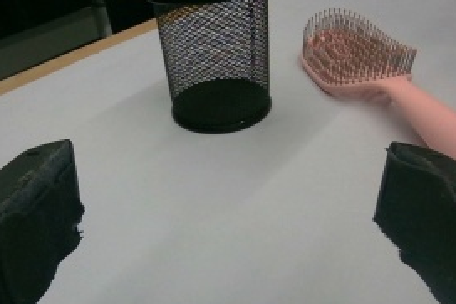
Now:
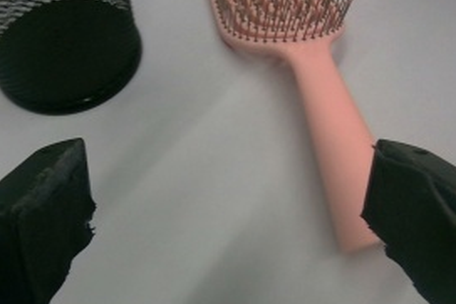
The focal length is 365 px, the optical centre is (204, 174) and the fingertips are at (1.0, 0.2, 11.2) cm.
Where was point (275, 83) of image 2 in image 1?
[371, 111]
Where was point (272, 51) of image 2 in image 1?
[365, 86]
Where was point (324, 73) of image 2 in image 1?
[412, 90]
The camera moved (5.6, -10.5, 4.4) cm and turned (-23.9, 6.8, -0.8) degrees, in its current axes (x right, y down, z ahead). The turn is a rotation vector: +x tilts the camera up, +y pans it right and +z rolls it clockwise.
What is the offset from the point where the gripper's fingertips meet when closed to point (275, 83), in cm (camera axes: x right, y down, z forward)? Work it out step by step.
Same point in image 1: (371, 111)
Lens distortion: small
Without the rotation = (371, 111) rotated by (23.9, -6.8, 0.8) degrees = (347, -58)
Parallax in y = -58 − 83 = -141 px
Pixels from centre = -58 − 174 = -232 px
Depth = (focal length × move down − pixels from centre × move ahead) / parallax = (365 × (-10.5) − (-232) × 4.4) / (-141) = (-3832.5 − (-1020.8)) / (-141) = -2811.7 / (-141) = 19.9 cm
Right of the camera = (x − centre x) × depth / focal length = (275 − 204) × 19.9 / 365 = 3.9 cm
Down from the camera = (y − centre y) × depth / focal length = (83 − 174) × 19.9 / 365 = -5.0 cm
From the fingertips = (right, down, depth) − fingertips = (3.9, -5.0, 19.9) − (1.0, 0.2, 11.2) = (2.9, -5.2, 8.7) cm
Between the fingers? no
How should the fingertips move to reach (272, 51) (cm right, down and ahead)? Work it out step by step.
Same point in image 1: (365, 86)
Lens distortion: small
Without the rotation = (365, 86) rotated by (23.9, -6.8, 0.8) degrees = (346, -93)
Parallax in y = -93 − 51 = -144 px
Pixels from centre = -93 − 174 = -267 px
Depth = (focal length × move down − pixels from centre × move ahead) / parallax = (365 × (-10.5) − (-267) × 4.4) / (-144) = (-3832.5 − (-1174.8)) / (-144) = -2657.7 / (-144) = 18.5 cm
Right of the camera = (x − centre x) × depth / focal length = (272 − 204) × 18.5 / 365 = 3.4 cm
Down from the camera = (y − centre y) × depth / focal length = (51 − 174) × 18.5 / 365 = -6.2 cm
From the fingertips = (right, down, depth) − fingertips = (3.4, -6.2, 18.5) − (1.0, 0.2, 11.2) = (2.4, -6.4, 7.3) cm
Between the fingers? no
